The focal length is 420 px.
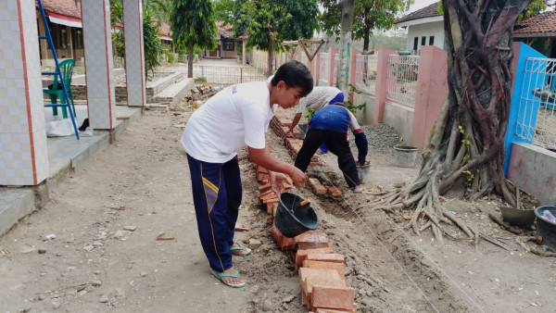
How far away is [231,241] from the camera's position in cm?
354

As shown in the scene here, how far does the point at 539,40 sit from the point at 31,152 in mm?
17318

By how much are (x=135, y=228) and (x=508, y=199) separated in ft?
14.2

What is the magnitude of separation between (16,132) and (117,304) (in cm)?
205

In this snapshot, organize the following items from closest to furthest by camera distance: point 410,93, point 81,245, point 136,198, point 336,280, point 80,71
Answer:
point 336,280 → point 81,245 → point 136,198 → point 410,93 → point 80,71

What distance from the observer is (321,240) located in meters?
3.30

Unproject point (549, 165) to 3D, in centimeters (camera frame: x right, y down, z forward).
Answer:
(318, 10, 495)

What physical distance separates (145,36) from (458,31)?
10391 mm

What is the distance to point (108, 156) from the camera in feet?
20.9

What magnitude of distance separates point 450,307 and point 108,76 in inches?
229

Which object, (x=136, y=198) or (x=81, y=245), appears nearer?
(x=81, y=245)

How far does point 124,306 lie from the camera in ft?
9.27

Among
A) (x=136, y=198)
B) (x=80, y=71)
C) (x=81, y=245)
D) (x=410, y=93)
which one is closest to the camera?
(x=81, y=245)

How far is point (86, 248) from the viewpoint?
3.60m

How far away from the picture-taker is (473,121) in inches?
209

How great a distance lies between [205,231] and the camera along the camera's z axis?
2984 millimetres

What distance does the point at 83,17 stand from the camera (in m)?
6.48

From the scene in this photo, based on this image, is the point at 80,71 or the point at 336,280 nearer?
the point at 336,280

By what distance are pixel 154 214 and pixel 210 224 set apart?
1790 millimetres

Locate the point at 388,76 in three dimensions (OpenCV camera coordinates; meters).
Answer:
(2.56, -1.86, 9.78)

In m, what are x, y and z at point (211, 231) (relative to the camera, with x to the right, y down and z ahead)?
(-0.47, 0.53, 2.97)

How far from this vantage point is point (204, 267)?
3.37 metres

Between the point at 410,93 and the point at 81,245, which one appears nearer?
the point at 81,245
